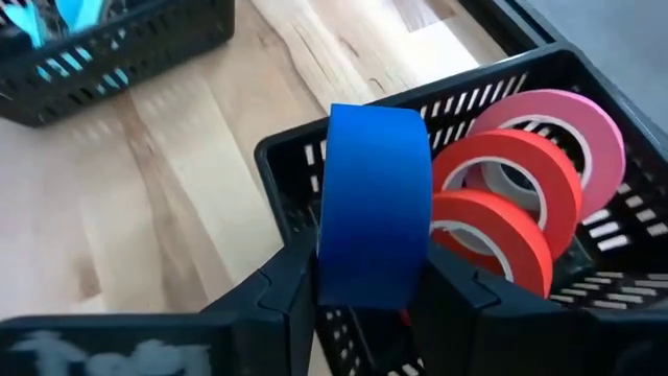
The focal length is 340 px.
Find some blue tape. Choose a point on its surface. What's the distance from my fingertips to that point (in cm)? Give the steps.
Where the fingertips would meet: at (365, 244), depth ≈ 10.9 cm
Blue tape: at (377, 189), depth ≈ 7.9 cm
Ahead = object depth - fingertip depth = 7.9 - 10.9 = -3.0 cm
Right of the fingertips ≈ 0.0 cm
Down from the fingertips ≈ -1.8 cm
Total distance = √(ahead² + right² + down²) = √((-3.0)² + 0.0² + (-1.8)²) = 3.5 cm
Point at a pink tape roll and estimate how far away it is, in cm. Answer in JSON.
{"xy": [557, 108], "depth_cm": 13.5}
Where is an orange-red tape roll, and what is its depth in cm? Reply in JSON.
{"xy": [472, 210], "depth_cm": 12.1}
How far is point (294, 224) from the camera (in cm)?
13.0
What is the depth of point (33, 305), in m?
0.16
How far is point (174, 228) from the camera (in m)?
0.17
